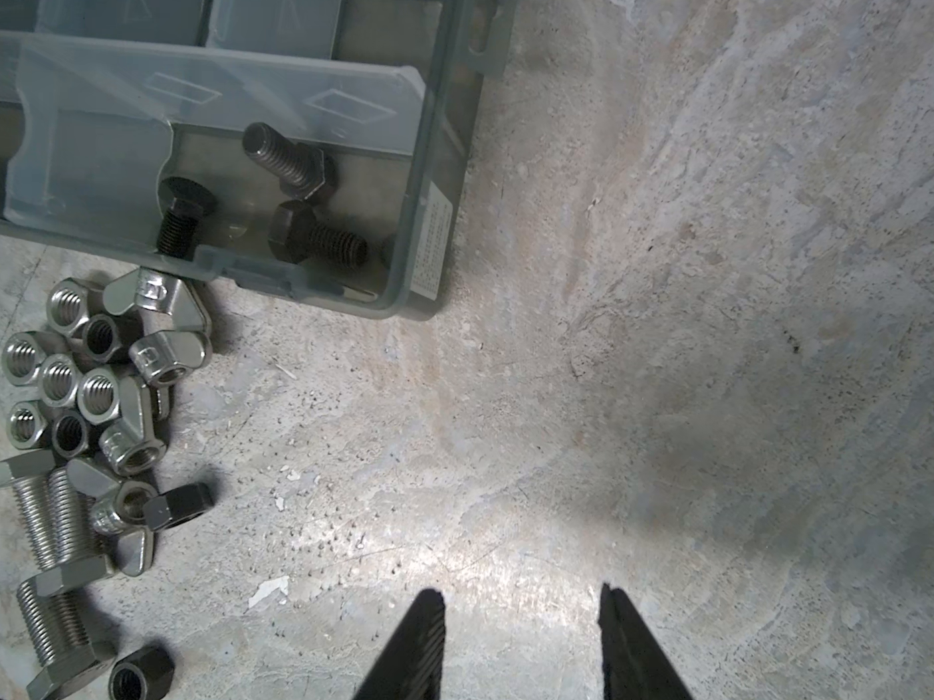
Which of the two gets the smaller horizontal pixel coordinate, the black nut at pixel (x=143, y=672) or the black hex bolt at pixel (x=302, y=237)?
the black nut

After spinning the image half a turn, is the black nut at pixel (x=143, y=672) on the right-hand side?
yes

